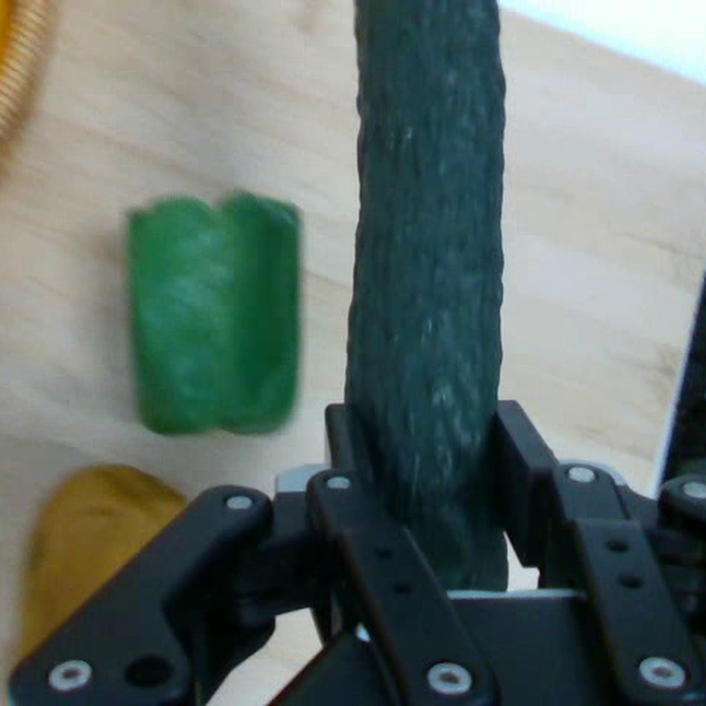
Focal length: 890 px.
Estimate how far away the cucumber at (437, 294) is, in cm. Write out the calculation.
Actual span ≈ 3.1 cm
Opposite edges: (353, 295), (501, 294)
Apparent span = √((501 - 353)² + (295 - 294)²) = 148 px
Distance = focal length · actual span / apparent span = 890 · 3.1 / 148 = 18.6 cm
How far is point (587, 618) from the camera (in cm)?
11.3
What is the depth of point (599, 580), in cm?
11.3
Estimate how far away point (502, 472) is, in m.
0.175
